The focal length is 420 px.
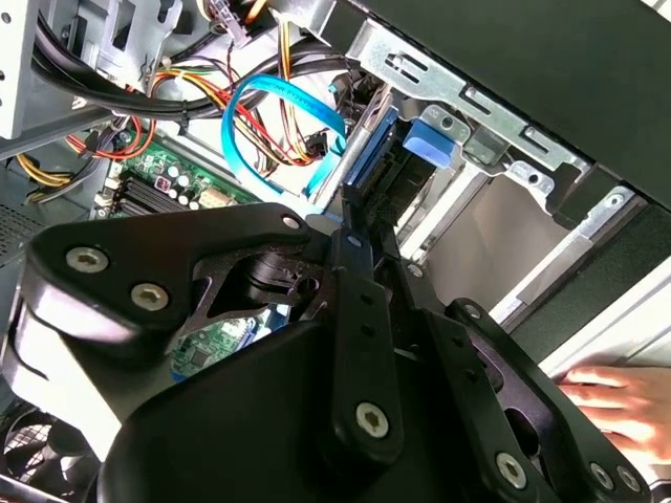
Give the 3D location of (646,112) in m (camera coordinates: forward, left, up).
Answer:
(0.114, -0.087, 0.038)

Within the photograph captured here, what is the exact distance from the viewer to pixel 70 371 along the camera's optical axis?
66mm

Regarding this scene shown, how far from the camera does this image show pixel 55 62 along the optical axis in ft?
0.615

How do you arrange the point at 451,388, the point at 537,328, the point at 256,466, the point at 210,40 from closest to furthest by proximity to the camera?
the point at 256,466 < the point at 451,388 < the point at 537,328 < the point at 210,40

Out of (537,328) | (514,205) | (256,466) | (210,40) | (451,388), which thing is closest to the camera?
(256,466)

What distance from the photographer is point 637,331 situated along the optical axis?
350 millimetres

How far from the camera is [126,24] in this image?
22.9 cm

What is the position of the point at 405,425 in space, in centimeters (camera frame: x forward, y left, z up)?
(7.5, -1.3, -3.2)

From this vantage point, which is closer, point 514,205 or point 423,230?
point 423,230

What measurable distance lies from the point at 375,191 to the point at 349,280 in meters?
0.069

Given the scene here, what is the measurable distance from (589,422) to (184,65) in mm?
284

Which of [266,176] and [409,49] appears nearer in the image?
[409,49]

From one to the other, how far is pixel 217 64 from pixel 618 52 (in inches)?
8.81

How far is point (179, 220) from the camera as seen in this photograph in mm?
91

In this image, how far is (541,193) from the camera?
5.67 inches

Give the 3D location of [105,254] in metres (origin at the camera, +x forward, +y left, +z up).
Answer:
(0.073, 0.041, -0.001)

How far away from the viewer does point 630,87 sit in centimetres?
11.2

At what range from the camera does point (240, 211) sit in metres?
0.106

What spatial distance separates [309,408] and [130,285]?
0.037 meters

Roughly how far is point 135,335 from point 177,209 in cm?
27.6

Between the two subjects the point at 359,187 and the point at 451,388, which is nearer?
the point at 451,388

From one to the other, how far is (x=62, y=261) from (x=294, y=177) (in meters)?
0.255

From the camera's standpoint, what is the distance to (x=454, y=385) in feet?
0.264
